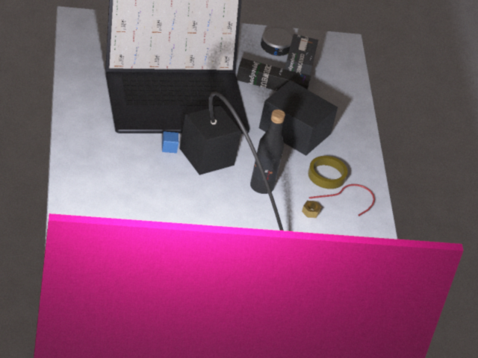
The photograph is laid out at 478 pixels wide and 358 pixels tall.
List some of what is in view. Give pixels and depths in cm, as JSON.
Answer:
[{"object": "block", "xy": [169, 142], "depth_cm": 389.4}]

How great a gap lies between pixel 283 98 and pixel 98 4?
1608 mm

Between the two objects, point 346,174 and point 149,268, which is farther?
point 346,174

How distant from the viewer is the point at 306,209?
3818 mm

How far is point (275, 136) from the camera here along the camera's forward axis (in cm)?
375.6

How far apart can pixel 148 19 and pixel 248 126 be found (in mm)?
374

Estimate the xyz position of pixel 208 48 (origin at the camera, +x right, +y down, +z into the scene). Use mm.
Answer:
(-78, -336, 4126)

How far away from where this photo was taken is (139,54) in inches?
161.10

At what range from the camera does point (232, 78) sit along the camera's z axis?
4.150 meters

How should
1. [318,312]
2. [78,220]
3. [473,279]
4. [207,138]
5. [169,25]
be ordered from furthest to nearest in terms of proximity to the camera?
1. [473,279]
2. [169,25]
3. [207,138]
4. [318,312]
5. [78,220]

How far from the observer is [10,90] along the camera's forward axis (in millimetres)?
5045

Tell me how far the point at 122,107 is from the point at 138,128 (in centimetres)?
8.6

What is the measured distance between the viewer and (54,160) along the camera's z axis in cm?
383.4

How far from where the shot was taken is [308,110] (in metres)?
3.975

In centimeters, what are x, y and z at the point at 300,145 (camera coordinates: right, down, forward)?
(15.3, -8.4, 398.1)

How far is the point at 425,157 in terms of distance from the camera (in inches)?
201.61

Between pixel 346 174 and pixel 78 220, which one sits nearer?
pixel 78 220

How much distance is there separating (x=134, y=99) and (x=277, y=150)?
1.489 ft
